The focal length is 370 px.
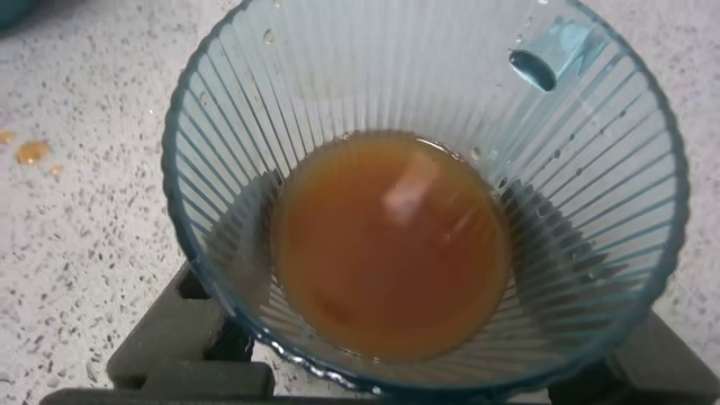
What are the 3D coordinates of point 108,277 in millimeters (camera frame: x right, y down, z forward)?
(-114, 32, 165)

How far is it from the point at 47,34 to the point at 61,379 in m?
0.219

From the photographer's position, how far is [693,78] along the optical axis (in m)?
0.222

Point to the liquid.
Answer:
(387,243)

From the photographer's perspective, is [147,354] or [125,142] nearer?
[147,354]

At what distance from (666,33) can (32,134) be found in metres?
0.395

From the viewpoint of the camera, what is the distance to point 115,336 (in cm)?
15.4

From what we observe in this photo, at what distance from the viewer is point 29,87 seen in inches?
8.50

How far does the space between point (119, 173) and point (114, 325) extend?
0.258 ft

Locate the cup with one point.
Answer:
(225, 113)

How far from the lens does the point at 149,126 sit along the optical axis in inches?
7.98

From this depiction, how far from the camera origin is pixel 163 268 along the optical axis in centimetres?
16.7

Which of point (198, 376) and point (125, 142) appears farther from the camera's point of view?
point (125, 142)

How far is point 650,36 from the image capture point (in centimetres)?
23.8

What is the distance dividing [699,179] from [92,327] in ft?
0.994

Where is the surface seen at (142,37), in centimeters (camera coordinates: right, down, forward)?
(-13.9, -10.9, 23.4)

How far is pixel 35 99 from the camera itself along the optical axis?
0.694 ft

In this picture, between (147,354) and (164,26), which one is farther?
(164,26)

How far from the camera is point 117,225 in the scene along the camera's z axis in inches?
6.96
